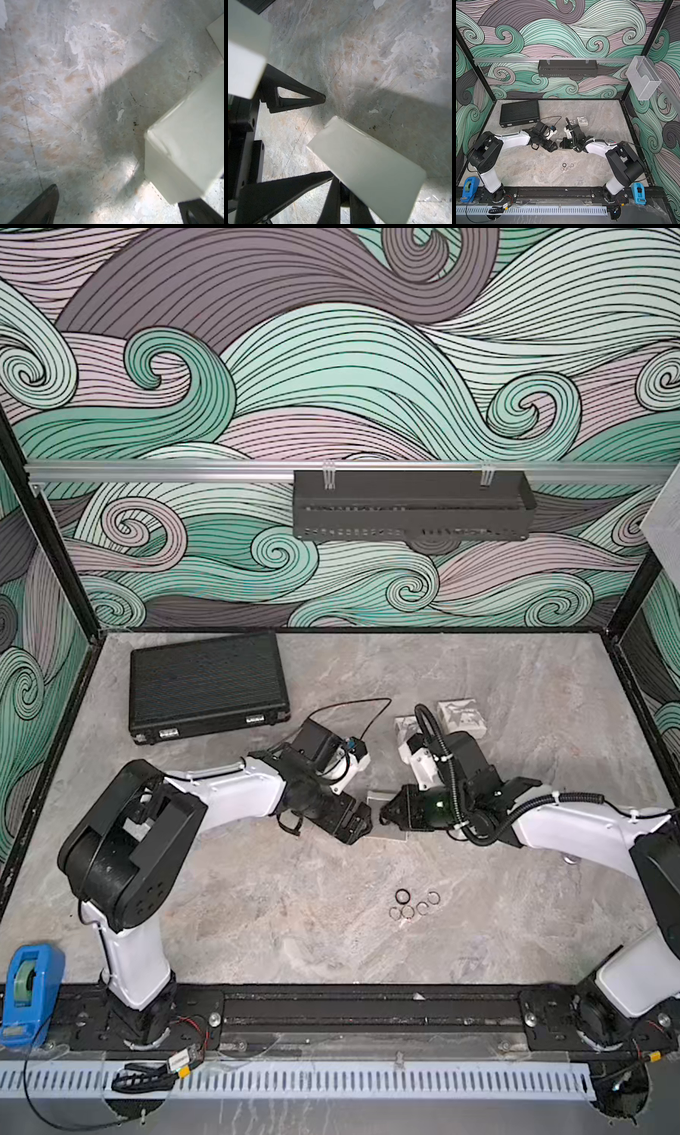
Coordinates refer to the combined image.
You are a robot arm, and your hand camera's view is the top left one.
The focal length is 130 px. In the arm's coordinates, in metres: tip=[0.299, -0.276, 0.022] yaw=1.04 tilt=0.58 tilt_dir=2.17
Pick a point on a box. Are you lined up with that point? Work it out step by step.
Box: at (204, 134)
Where the gripper would land: (113, 180)
Offset right in the picture ≈ 0.033 m
Offset up in the picture ≈ 0.040 m
Picture right, in the arm's axes = (cos(yaw), sin(yaw)) = (cos(1.04), sin(1.04)) = (0.506, 0.862)
Picture up, in the arm's axes = (-sin(yaw), cos(yaw)) = (-0.862, 0.506)
Move = offset right * picture right + offset up * picture up = 0.033 * (0.506, 0.862) + 0.040 * (-0.862, 0.506) = (-0.018, 0.049) m
Goal = tip + move = (0.299, -0.276) + (-0.018, 0.049) = (0.281, -0.227) m
Distance to move = sqrt((-0.018)^2 + 0.049^2) = 0.052 m
Lined up (within 0.02 m)? 0.052 >= 0.02, so no
